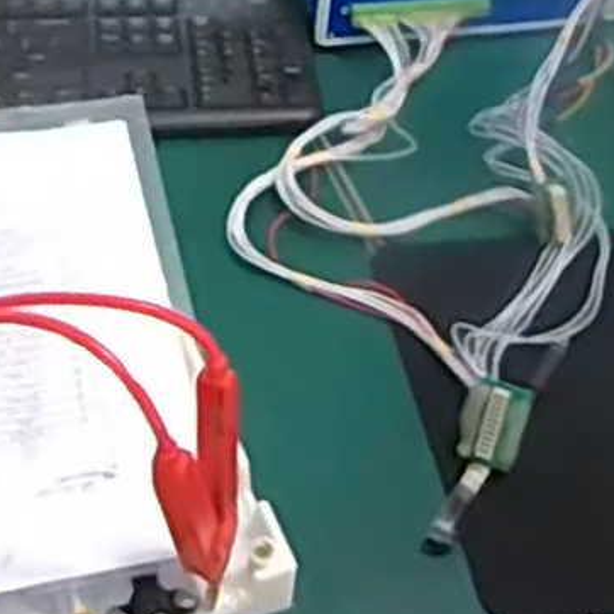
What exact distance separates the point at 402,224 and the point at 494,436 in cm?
17.3

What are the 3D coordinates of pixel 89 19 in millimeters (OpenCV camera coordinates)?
(-150, -198, 793)

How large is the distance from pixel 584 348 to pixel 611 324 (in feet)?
0.08

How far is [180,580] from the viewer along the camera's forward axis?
381 mm

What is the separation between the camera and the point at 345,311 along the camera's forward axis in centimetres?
66.3

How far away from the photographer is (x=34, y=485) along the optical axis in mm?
386

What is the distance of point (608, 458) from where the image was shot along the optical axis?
23.82 inches

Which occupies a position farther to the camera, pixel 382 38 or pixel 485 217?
pixel 382 38

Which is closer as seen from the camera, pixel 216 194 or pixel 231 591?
pixel 231 591

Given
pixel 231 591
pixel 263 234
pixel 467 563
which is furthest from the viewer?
pixel 263 234

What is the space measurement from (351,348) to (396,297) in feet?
0.13

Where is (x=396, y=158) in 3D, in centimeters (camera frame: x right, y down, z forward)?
(5.7, -9.6, 75.9)

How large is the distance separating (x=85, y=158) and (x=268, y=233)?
219 mm

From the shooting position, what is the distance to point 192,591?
0.38 m

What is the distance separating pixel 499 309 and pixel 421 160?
0.14 m

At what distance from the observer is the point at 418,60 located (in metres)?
0.80

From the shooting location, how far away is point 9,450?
15.54 inches

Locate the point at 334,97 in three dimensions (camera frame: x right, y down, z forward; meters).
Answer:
(0.019, -0.137, 0.767)

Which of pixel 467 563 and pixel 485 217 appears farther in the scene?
pixel 485 217

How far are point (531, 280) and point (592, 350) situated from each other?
0.199ft

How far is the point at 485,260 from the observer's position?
0.70 m

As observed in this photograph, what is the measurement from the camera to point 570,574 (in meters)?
0.57

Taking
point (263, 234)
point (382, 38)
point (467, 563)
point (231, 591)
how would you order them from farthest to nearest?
point (382, 38)
point (263, 234)
point (467, 563)
point (231, 591)
